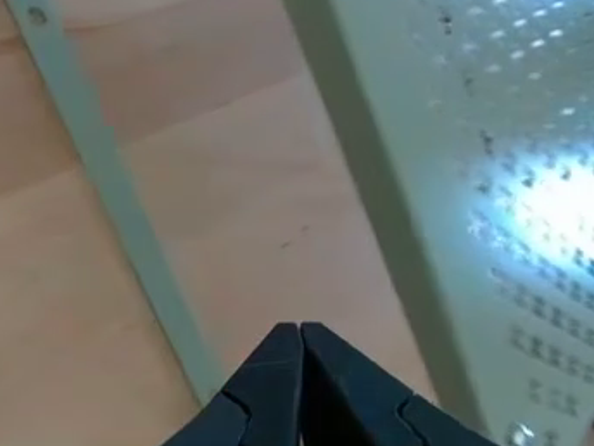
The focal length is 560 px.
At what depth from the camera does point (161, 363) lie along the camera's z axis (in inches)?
8.91

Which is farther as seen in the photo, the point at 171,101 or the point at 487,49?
the point at 171,101

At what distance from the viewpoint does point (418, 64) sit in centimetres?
13.2

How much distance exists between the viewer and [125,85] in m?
0.231

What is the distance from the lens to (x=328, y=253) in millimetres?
303

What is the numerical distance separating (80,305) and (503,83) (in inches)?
6.36

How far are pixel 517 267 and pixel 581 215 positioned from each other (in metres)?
0.047

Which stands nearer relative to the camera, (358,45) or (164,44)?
(358,45)

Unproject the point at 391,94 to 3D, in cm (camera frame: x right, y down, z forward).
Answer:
(2.0, -2.7, 12.3)

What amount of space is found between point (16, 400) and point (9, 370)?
1.1 cm

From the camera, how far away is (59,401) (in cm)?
19.6

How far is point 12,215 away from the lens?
19.3cm

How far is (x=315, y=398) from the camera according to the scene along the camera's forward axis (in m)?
0.085

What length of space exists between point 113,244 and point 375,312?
0.535ft

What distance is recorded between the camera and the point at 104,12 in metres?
0.228

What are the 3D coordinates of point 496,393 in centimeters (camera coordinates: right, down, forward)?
(4.7, 4.0, 13.5)

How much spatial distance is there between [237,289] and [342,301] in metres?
0.071

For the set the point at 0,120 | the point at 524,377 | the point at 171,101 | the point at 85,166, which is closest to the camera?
the point at 524,377

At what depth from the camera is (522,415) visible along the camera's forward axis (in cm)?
14.2

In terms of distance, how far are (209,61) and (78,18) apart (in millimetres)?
64

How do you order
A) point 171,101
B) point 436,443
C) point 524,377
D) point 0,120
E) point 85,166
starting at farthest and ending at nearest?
point 171,101, point 85,166, point 0,120, point 524,377, point 436,443

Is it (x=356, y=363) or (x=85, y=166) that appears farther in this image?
(x=85, y=166)

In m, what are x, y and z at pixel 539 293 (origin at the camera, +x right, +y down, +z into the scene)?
(0.066, 0.019, 0.158)
